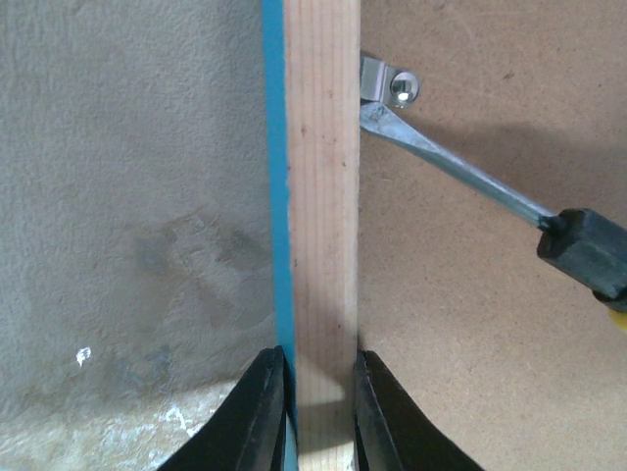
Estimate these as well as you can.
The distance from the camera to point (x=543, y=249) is 3.0 inches.
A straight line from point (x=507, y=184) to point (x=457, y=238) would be 0.7 inches long.
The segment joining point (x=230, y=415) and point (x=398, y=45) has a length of 3.2 inches.
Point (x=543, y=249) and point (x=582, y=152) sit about 1.8 inches from each other.
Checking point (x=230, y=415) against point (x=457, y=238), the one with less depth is point (x=230, y=415).
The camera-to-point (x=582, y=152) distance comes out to 4.0 inches.
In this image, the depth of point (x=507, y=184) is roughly 3.9 inches.
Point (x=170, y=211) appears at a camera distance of 3.3 inches.
